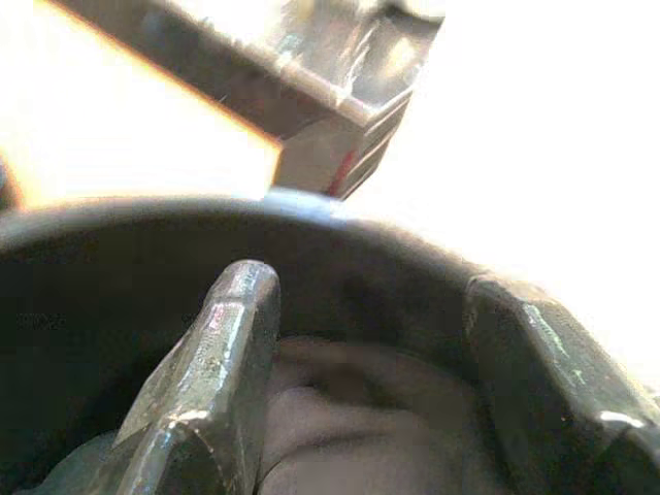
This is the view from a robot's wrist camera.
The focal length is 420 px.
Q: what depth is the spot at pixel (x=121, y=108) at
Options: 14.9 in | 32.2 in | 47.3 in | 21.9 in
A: 21.9 in
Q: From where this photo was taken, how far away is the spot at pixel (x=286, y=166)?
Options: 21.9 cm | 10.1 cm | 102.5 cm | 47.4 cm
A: 47.4 cm
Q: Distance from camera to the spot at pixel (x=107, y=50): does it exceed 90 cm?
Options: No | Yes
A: No
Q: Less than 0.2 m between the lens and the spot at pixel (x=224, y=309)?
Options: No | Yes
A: Yes
